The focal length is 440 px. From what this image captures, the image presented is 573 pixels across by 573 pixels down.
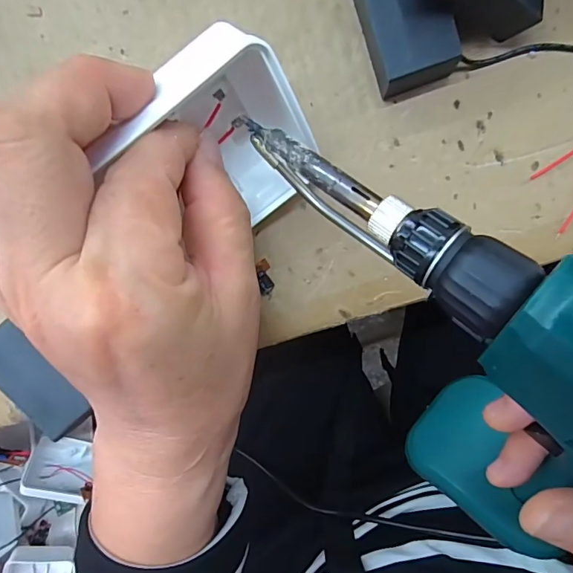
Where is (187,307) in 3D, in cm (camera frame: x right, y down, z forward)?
(-2.6, 0.6, 12.1)

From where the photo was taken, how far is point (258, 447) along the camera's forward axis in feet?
1.20

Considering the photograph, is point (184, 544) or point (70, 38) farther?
point (70, 38)

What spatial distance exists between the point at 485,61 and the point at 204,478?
19.5 centimetres

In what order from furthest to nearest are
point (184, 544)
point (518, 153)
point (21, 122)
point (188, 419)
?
point (518, 153) → point (184, 544) → point (188, 419) → point (21, 122)

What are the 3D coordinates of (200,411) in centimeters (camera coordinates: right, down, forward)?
(-2.7, 4.0, 13.7)

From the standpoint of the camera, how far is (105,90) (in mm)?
128

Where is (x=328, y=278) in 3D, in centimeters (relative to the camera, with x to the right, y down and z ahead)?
(1.9, -0.2, 19.0)

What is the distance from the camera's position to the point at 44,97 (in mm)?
116

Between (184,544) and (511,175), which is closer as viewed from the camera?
(184,544)

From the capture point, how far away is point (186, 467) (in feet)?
0.50

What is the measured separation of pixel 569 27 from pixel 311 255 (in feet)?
0.45

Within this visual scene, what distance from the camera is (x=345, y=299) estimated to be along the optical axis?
0.19 meters

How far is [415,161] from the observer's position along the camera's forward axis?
0.19 m

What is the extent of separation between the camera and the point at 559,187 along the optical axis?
0.18m

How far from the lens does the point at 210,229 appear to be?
0.479ft

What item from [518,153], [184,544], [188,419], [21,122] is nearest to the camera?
[21,122]

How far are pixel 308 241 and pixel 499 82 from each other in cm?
9.9

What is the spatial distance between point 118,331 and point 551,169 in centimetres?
17.8

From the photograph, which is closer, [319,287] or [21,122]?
[21,122]

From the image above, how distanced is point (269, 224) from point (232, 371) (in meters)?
0.07

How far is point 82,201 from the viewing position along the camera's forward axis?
119 millimetres

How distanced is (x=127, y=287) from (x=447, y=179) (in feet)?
0.45
